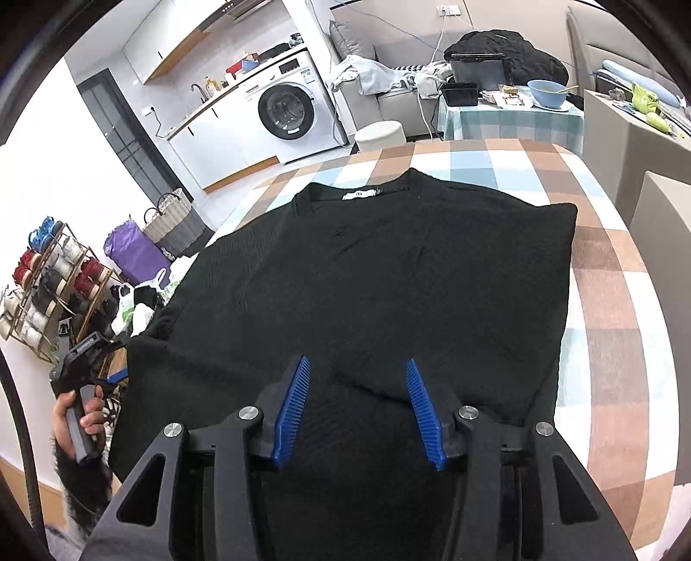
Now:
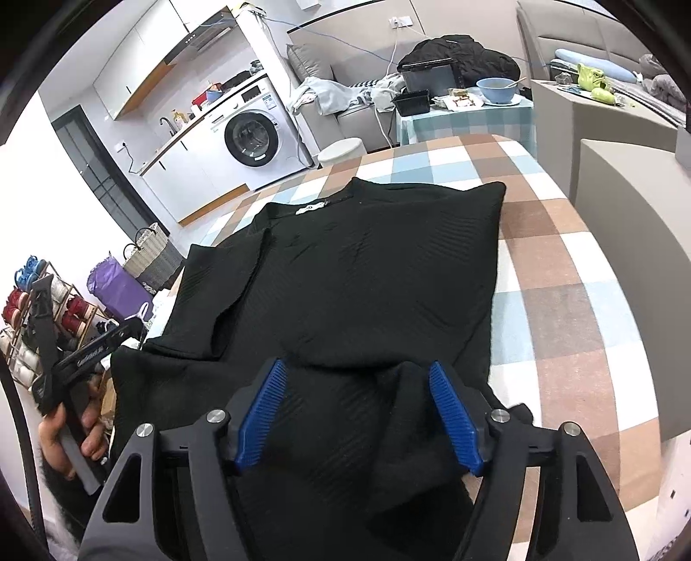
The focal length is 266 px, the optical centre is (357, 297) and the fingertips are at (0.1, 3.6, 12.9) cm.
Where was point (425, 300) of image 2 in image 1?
[496, 328]
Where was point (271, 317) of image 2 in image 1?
[312, 319]
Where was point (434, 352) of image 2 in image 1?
[503, 390]
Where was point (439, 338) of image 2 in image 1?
[509, 375]
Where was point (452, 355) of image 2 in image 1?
[525, 397]
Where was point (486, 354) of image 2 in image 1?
[554, 398]
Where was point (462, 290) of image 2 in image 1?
[535, 323]
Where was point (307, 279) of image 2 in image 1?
[357, 279]
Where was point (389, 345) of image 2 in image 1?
[453, 375]
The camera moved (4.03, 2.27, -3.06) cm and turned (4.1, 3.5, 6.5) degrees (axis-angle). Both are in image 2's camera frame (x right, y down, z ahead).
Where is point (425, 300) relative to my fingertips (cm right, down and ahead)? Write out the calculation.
Same point in image 1: (496, 328)
Lens distortion: too large to triangulate
Depth by eye ~ 21.2 cm
Right of the camera ~ 5.6 cm
Down from the camera ~ 0.3 cm
Offset = (right, down, depth) - fingertips = (5.6, 0.3, 21.2) - (0.1, 3.6, 12.9) = (5.5, -3.3, 8.3) cm
Is that point where the fingertips would close? no
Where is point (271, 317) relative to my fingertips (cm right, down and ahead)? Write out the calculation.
Same point in image 1: (312, 319)
Lens distortion: too large to triangulate
Depth by eye ~ 27.4 cm
Right of the camera ~ -9.2 cm
Down from the camera ~ 2.2 cm
Offset = (right, down, depth) - fingertips = (-9.2, 2.2, 27.4) - (0.1, 3.6, 12.9) = (-9.3, -1.4, 14.5) cm
Is that point where the fingertips would close? no
